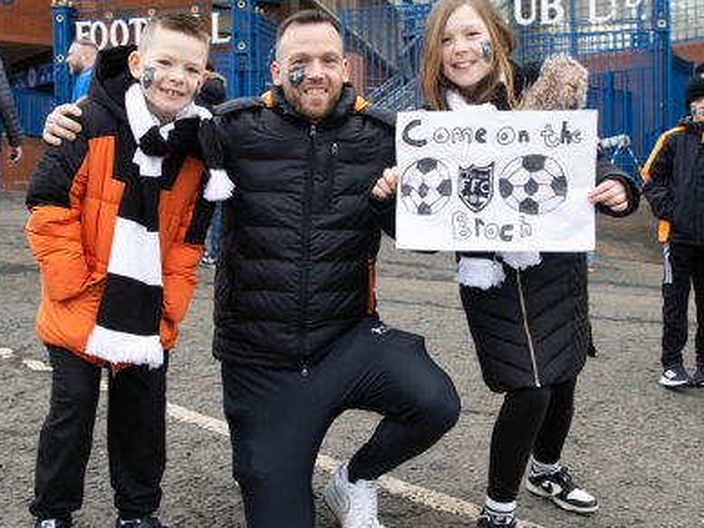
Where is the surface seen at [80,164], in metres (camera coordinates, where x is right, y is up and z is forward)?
(-0.86, 0.32, 2.79)

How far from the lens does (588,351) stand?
3.17 metres

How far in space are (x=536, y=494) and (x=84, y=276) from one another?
1909 mm

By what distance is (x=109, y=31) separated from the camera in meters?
10.9

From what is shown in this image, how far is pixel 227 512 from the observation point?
10.7ft

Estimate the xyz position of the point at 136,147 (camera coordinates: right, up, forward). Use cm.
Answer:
(-69, 37, 283)

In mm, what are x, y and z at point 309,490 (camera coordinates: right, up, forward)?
(-144, -762, 2984)

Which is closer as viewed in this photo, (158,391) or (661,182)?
(158,391)

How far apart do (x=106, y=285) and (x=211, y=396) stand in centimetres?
186

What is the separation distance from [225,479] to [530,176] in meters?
1.70

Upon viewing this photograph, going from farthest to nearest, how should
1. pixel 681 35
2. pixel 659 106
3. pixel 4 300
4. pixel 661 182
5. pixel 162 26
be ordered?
pixel 681 35 > pixel 659 106 > pixel 4 300 > pixel 661 182 > pixel 162 26

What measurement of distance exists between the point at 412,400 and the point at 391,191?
71 centimetres

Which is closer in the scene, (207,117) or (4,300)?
(207,117)

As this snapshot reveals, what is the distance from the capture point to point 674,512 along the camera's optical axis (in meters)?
3.31

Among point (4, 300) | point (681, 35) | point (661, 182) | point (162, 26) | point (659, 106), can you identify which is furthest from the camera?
point (681, 35)

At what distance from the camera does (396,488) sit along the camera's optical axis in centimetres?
350

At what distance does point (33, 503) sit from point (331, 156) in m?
1.51

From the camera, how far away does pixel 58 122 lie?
9.13 ft

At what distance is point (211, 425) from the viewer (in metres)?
4.11

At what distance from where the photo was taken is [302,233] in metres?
3.09

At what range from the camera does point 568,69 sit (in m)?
3.02

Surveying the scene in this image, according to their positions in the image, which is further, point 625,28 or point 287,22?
point 625,28

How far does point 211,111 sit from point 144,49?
0.32 metres
